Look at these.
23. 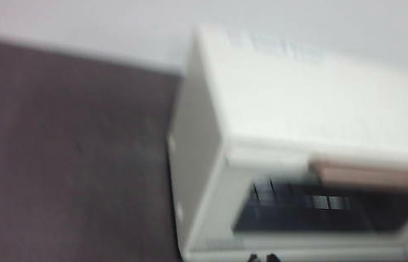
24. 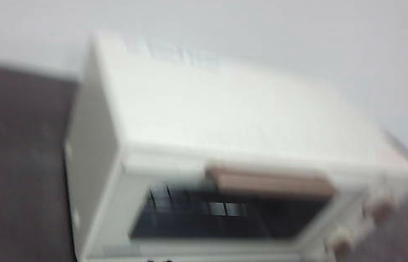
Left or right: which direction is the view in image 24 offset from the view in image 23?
right

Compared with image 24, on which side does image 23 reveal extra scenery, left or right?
left

